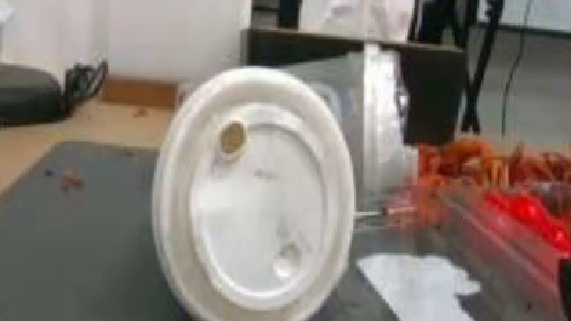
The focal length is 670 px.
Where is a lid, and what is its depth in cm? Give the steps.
Position in the image: (254, 172)
Edges: (153, 203), (353, 203)
Size in the image = 353 - 153 = 200 px
Actual size ~ 8.7 cm
Distance from the camera = focal length * actual size / size in the image = 670 * 8.7 / 200 = 29.1 cm
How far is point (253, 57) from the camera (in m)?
0.68
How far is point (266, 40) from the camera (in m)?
0.67
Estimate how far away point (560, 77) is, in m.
2.59
